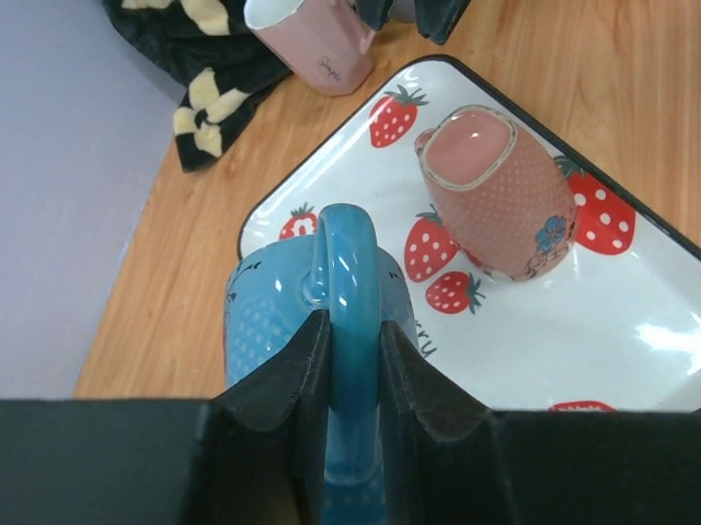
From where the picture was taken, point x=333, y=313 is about 132 mm away.
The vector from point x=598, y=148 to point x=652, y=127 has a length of 34 mm.
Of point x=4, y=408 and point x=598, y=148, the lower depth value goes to point x=4, y=408.
